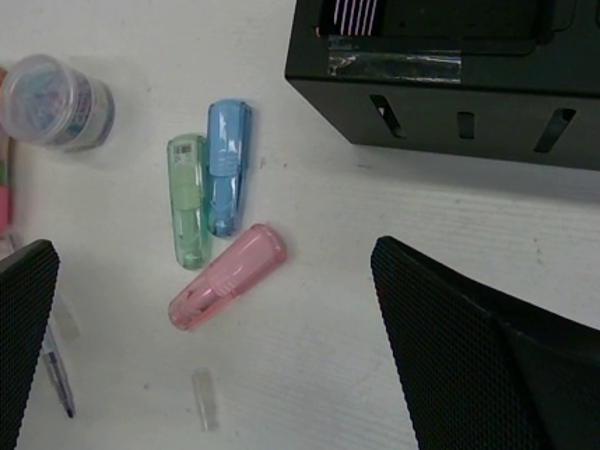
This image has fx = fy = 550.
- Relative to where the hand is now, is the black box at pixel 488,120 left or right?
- I'd say right.
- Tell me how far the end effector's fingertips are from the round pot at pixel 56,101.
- roughly 0.237 m
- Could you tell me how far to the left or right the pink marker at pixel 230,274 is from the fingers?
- 0.007 m to the right.
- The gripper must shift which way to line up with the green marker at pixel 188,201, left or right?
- Left for the green marker at pixel 188,201.
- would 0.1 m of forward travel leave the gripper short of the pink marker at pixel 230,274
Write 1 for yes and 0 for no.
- 0
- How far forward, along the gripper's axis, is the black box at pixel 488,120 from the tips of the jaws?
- Looks like 0.068 m.
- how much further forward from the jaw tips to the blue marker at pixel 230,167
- Approx. 0.135 m.
